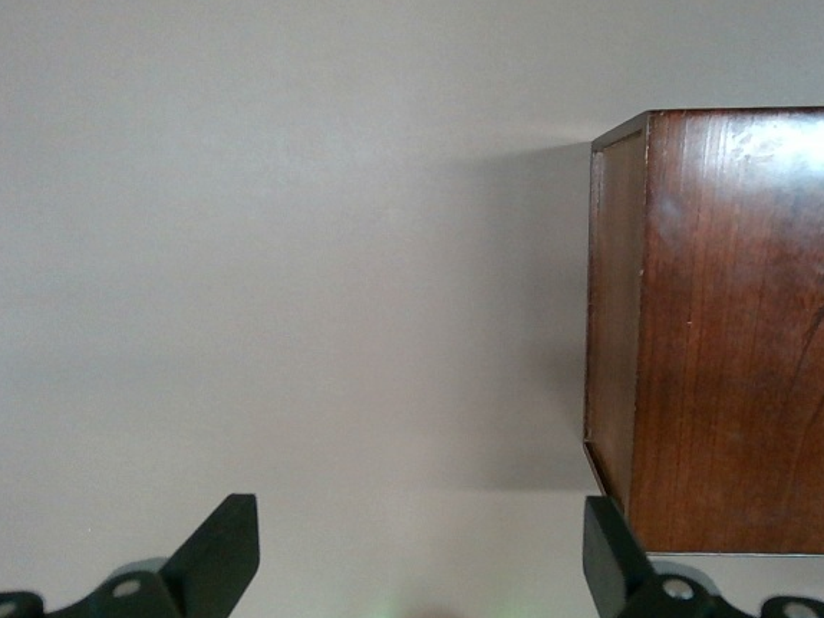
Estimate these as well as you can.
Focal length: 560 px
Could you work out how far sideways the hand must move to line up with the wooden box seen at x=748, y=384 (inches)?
right 9
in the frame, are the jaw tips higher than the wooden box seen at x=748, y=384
nope
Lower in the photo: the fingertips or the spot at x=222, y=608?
the spot at x=222, y=608
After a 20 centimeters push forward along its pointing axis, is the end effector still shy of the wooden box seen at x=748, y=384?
yep
